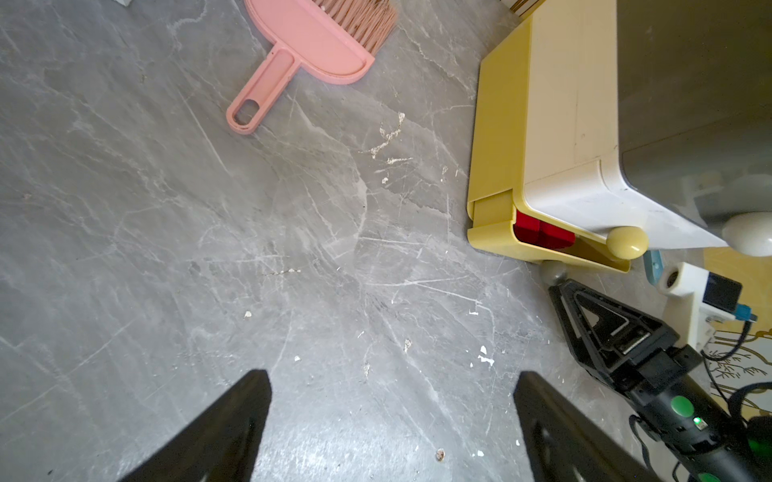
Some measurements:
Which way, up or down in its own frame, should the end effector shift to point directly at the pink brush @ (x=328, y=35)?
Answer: Up
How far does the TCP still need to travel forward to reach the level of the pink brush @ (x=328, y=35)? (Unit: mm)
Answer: Around 235 mm
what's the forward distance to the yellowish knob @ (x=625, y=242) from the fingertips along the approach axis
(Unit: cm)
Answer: Around 14.4 cm
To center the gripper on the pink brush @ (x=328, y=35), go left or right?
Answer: Left
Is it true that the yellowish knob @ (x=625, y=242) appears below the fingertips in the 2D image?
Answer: No
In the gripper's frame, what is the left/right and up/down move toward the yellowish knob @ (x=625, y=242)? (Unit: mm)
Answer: 207 mm to the right, 24 mm down
